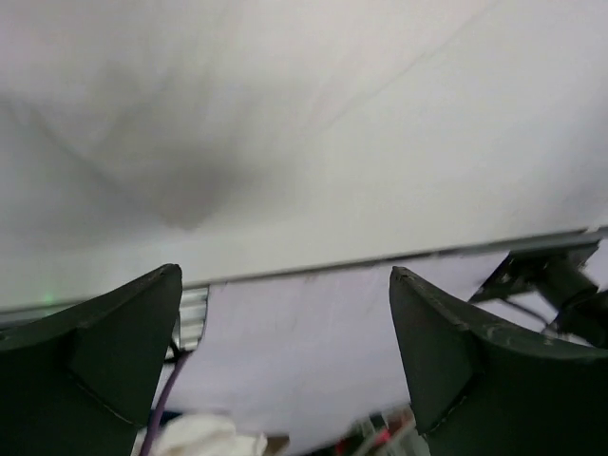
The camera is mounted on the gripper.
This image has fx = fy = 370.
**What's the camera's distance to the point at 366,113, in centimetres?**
25.1 centimetres

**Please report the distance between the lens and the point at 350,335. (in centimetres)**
47.6 centimetres

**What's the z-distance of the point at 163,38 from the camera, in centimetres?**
18.0 centimetres

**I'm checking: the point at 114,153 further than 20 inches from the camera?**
no

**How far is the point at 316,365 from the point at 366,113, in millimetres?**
367 millimetres

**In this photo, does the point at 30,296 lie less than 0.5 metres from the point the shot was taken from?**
yes

